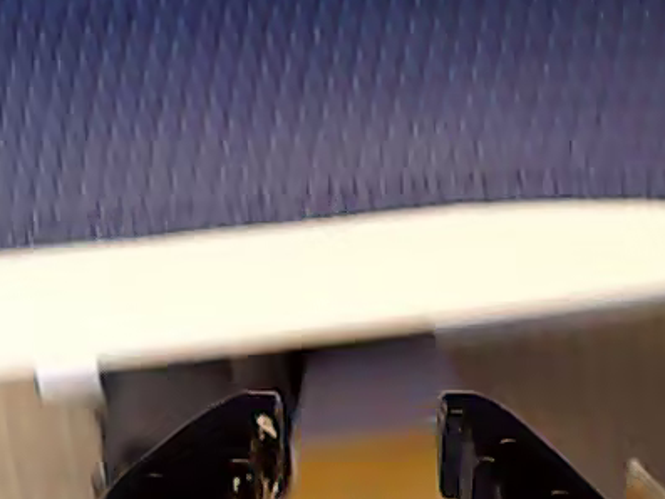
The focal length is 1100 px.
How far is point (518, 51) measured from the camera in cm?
28.9

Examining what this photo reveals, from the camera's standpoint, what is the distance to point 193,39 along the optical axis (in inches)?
11.55

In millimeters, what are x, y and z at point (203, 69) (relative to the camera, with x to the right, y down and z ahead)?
(-35, -48, 295)

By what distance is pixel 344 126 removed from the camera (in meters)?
0.30

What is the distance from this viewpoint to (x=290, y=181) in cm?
30.1

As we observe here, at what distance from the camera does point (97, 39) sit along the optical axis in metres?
0.29

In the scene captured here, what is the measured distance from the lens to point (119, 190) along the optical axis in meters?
0.30

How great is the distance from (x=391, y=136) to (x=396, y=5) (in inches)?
1.37

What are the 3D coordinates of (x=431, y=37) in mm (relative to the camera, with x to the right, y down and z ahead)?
(26, -56, 290)

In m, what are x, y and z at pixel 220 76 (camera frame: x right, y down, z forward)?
(-0.030, -0.047, 0.295)

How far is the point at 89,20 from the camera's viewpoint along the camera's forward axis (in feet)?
0.97

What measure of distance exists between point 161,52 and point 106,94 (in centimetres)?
1.9

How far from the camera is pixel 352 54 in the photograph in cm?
29.1

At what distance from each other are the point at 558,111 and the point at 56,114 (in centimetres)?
13.7

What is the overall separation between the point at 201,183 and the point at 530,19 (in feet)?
0.33

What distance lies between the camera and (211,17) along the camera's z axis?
11.50 inches

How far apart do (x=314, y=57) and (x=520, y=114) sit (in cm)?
5.7

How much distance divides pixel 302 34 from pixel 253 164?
0.04 m
